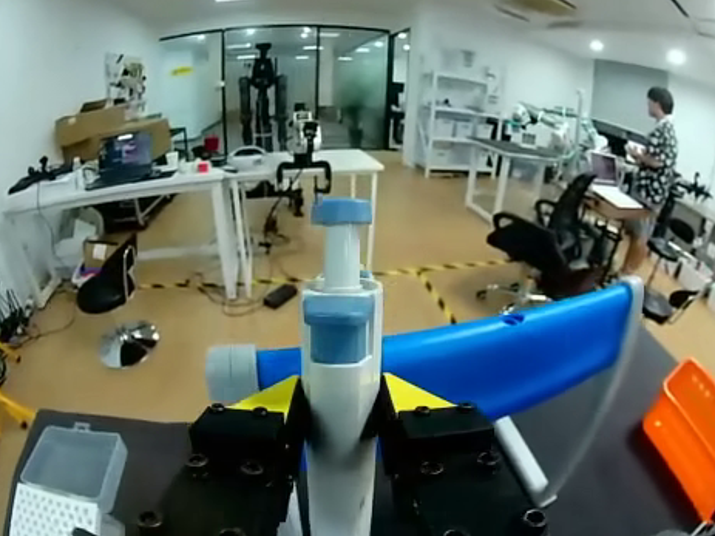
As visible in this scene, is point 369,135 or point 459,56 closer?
point 459,56

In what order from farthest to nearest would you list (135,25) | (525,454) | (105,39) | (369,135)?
(369,135) > (135,25) > (105,39) > (525,454)

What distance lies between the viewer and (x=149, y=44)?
3.282 meters

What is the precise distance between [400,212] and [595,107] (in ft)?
16.232

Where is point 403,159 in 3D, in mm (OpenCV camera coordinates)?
(723, -1646, 4800)

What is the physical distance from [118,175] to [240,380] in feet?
6.203

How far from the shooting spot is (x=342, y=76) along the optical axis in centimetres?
489.7

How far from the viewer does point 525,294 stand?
5.671 feet

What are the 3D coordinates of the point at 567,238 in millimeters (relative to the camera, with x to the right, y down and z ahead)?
(1094, -140, 1448)

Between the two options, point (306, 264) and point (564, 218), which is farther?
point (306, 264)

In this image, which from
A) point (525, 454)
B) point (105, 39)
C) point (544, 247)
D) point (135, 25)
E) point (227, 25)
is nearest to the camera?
point (525, 454)

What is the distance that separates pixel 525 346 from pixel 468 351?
3.9 centimetres

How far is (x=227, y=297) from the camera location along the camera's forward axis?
5.962ft

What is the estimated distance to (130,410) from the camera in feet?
3.566

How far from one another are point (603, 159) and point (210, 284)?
2701 mm

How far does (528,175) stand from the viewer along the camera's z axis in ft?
13.903

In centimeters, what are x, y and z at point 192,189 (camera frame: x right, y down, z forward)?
(-78.9, -37.5, 139.8)

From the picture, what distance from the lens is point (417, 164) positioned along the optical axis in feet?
15.124

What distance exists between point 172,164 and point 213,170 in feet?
0.944

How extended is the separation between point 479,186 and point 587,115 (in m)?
3.407

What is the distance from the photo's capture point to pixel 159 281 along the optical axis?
74.83 inches

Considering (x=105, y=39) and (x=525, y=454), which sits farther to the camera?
(x=105, y=39)

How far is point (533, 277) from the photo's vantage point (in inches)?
67.51
